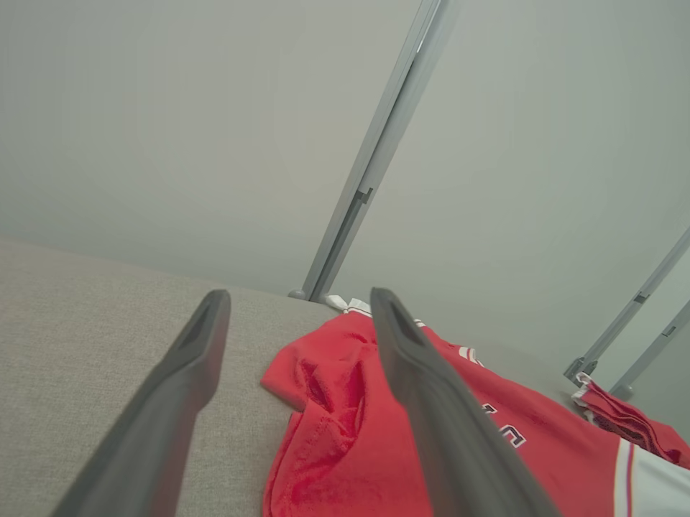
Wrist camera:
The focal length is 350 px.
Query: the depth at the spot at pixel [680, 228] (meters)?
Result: 1.12 meters.
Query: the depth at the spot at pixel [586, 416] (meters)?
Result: 0.49 meters.
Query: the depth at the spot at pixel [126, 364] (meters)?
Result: 0.25 meters.
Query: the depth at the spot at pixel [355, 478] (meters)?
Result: 0.21 meters.
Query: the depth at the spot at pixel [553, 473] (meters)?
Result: 0.30 meters.
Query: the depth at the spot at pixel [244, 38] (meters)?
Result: 0.55 meters.
